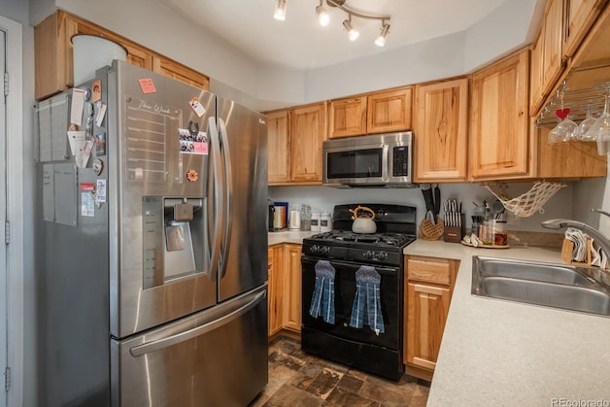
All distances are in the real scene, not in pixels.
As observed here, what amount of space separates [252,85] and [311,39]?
0.68 metres

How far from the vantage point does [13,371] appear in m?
1.54

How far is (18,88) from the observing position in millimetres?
1527

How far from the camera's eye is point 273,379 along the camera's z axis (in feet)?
6.68

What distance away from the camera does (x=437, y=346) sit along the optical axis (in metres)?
1.95

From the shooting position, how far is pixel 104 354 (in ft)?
3.81

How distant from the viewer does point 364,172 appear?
2.39m

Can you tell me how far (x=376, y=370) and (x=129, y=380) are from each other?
160cm

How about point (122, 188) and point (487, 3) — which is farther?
point (487, 3)

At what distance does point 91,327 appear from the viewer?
48.0 inches

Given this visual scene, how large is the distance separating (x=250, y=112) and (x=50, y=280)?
1347 mm

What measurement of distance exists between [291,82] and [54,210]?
6.84 feet

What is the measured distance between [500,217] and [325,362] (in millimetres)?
1699

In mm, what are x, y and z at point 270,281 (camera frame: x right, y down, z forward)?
(-288, 645, 2404)

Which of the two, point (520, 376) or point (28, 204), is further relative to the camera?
point (28, 204)

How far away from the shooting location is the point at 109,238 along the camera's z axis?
1.13m

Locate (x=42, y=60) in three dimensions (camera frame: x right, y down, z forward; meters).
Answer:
(-1.36, -0.74, 1.49)

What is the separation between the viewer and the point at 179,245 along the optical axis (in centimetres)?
133

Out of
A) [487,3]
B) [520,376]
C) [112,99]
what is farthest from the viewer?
[487,3]

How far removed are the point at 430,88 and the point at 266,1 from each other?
1.32m

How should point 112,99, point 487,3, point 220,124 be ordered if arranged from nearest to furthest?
point 112,99 < point 220,124 < point 487,3

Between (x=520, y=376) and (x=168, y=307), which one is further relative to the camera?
(x=168, y=307)

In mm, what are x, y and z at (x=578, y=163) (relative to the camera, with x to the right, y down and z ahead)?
(1483, -217, 1583)
